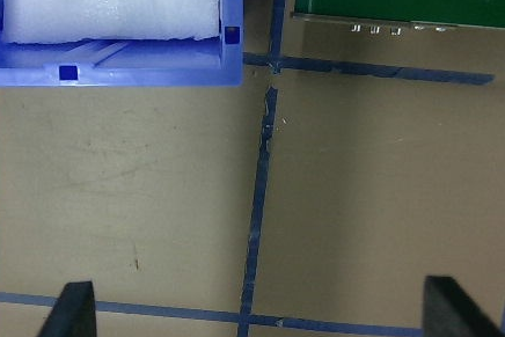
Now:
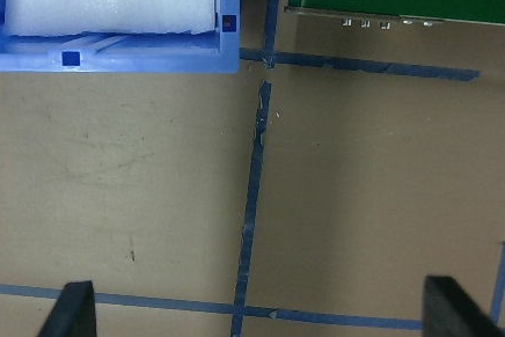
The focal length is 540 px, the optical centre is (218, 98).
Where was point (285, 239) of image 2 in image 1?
[292, 247]
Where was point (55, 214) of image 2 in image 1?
[57, 223]
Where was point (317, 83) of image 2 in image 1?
[325, 89]
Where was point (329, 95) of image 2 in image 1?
[337, 101]
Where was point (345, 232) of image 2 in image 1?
[354, 240]
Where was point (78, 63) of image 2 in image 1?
[75, 77]
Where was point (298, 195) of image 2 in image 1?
[305, 202]
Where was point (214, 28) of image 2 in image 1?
[218, 34]
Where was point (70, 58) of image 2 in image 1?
[67, 72]
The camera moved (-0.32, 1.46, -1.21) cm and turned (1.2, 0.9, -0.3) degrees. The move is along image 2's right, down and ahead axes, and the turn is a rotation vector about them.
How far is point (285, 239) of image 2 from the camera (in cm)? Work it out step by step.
In image 1: (292, 247)
Lens distortion: small
Without the rotation = (292, 247) rotated by (-1.2, -0.9, 0.3) degrees = (283, 259)
Disparity in y = 259 - 239 = 20 px
Pixels from centre = 259 - 98 = 161 px
Depth = (focal length * move down - pixels from centre * move ahead) / disparity = (540 * 1.46 - 161 * (-1.21)) / 20 = (788.4 - (-194.81)) / 20 = 983.21 / 20 = 49.2 cm
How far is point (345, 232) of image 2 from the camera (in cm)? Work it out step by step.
In image 1: (354, 240)
Lens distortion: small
Without the rotation = (354, 240) rotated by (-1.2, -0.9, 0.3) degrees = (345, 252)
Disparity in y = 252 - 232 = 20 px
Pixels from centre = 252 - 98 = 154 px
Depth = (focal length * move down - pixels from centre * move ahead) / disparity = (540 * 1.46 - 154 * (-1.21)) / 20 = (788.4 - (-186.34)) / 20 = 974.74 / 20 = 48.7 cm
